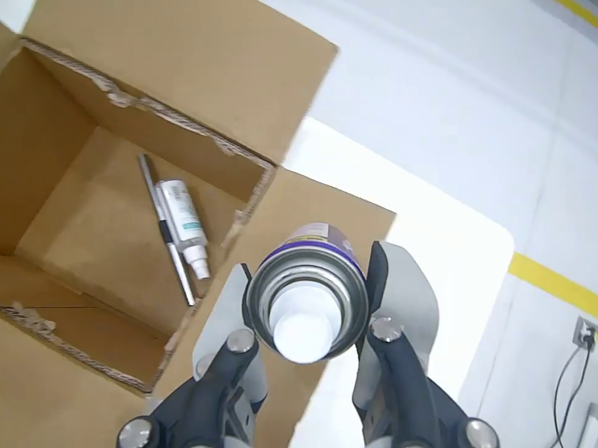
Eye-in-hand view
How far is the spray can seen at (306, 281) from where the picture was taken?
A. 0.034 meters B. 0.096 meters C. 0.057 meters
B. 0.096 meters

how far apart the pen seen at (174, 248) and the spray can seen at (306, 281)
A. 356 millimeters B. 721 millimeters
A. 356 millimeters

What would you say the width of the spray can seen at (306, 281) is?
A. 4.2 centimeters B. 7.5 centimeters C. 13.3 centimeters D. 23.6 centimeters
A. 4.2 centimeters

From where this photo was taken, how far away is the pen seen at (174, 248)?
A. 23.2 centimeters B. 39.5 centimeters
B. 39.5 centimeters

